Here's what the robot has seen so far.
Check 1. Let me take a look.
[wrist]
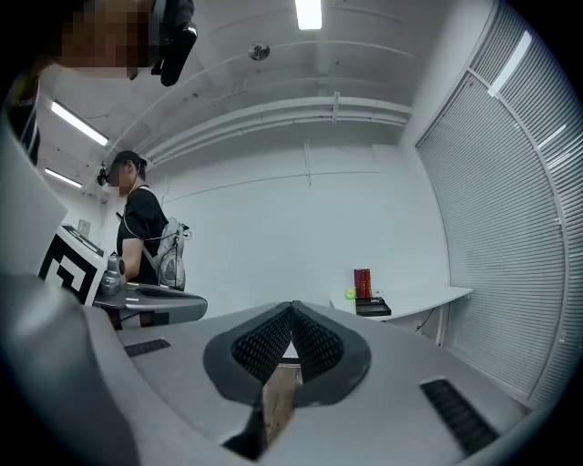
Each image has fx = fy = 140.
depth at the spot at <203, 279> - 5 feet.
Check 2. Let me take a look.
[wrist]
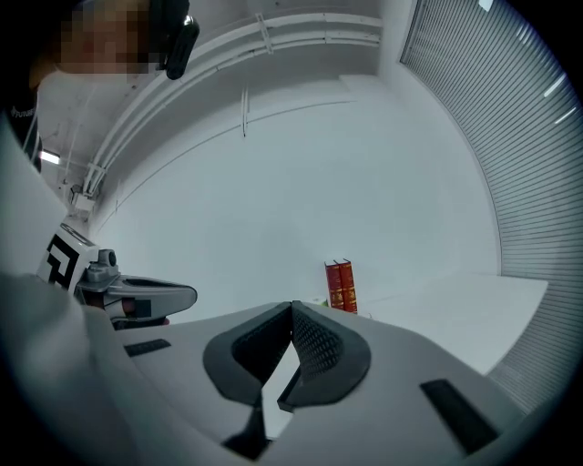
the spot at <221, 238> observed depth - 3 feet.
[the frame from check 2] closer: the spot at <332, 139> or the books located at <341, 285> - The books located at <341, 285>.
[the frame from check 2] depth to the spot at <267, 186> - 3 feet.
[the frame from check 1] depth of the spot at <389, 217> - 4 feet.
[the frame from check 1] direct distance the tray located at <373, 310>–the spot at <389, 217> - 3 feet.
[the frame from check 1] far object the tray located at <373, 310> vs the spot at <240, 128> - The spot at <240, 128>.
